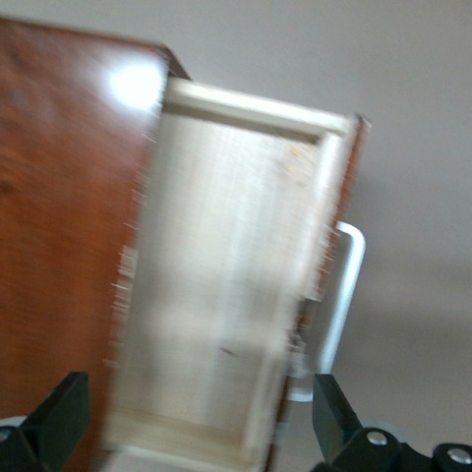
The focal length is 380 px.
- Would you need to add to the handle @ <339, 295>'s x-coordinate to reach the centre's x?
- No
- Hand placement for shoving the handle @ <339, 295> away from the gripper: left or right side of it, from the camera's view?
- Left
